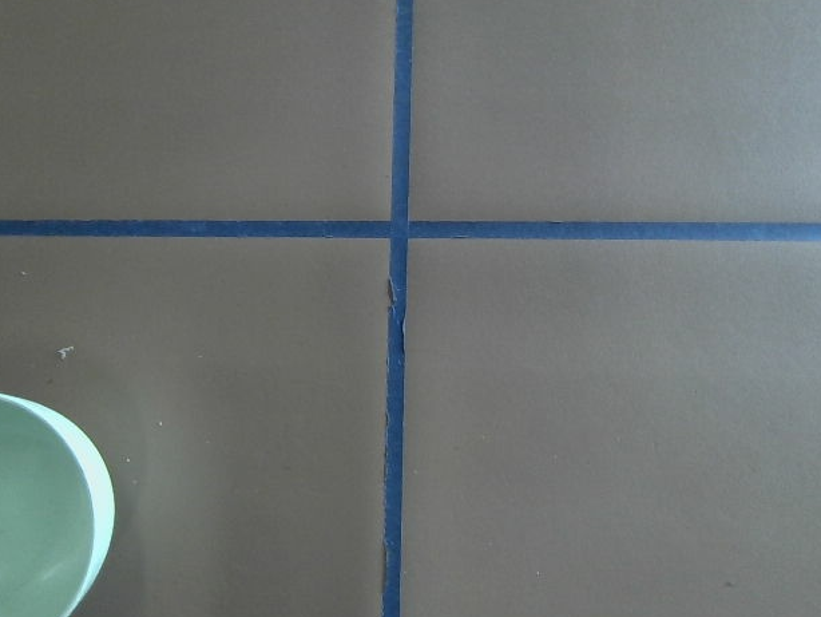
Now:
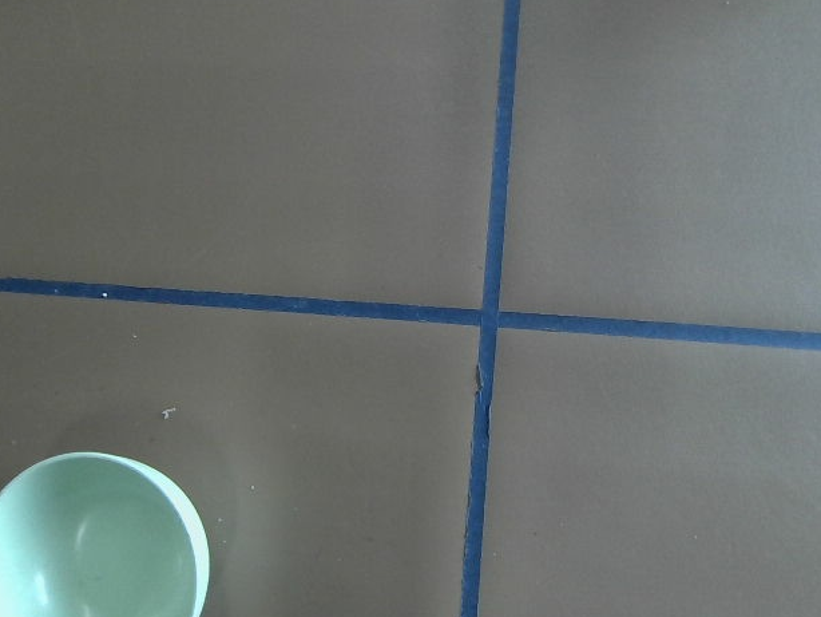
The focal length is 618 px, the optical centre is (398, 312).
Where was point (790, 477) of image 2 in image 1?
[710, 371]
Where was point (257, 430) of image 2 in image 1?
[161, 363]
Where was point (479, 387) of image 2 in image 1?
[392, 302]
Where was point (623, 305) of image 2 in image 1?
[536, 207]
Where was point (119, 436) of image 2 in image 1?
[14, 381]
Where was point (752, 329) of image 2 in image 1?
[666, 223]
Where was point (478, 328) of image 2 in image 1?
[387, 240]
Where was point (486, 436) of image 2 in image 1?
[401, 352]
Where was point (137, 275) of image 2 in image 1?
[21, 207]
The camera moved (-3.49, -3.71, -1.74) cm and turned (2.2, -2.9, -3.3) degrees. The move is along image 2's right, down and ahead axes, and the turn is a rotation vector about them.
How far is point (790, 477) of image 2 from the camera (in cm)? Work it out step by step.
In image 1: (710, 371)
Lens distortion: small
Without the rotation = (710, 371) rotated by (-2.2, 2.9, 3.3) degrees = (747, 416)
Parallax in y = 416 - 477 = -61 px
Pixels from centre = 416 - 312 = 104 px
Depth = (focal length * move down - pixels from centre * move ahead) / parallax = (618 * (-3.71) - 104 * (-1.74)) / (-61) = (-2292.78 - (-180.96)) / (-61) = -2111.82 / (-61) = 34.6 cm
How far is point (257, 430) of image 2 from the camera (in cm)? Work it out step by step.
In image 1: (161, 363)
Lens distortion: small
Without the rotation = (161, 363) rotated by (-2.2, 2.9, 3.3) degrees = (192, 373)
Parallax in x = 192 - 257 = -65 px
Pixels from centre = 192 - 398 = -206 px
Depth = (focal length * move right - pixels from centre * move ahead) / parallax = (618 * (-3.49) - (-206) * (-1.74)) / (-65) = (-2156.82 - 358.44) / (-65) = -2515.26 / (-65) = 38.7 cm
